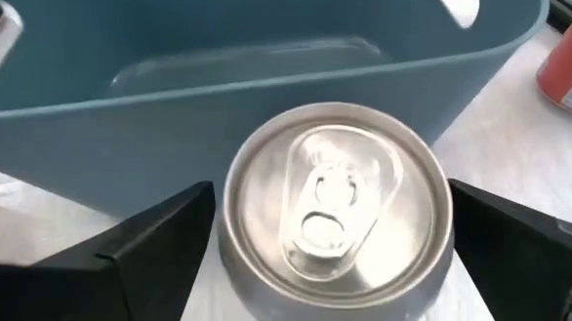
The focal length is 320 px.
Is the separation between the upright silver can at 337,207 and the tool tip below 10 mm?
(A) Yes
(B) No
B
